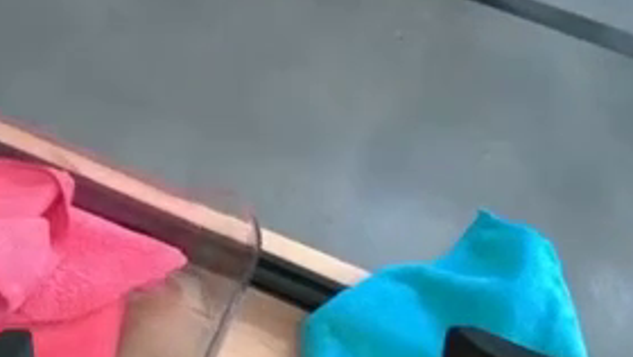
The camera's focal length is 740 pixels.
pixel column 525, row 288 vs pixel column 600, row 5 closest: Pixel column 525, row 288.
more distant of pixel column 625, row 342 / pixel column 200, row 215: Pixel column 625, row 342.
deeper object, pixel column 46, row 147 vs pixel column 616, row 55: Pixel column 616, row 55.
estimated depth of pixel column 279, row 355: 18.2 inches.
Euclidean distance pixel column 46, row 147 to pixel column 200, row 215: 4.7 inches.
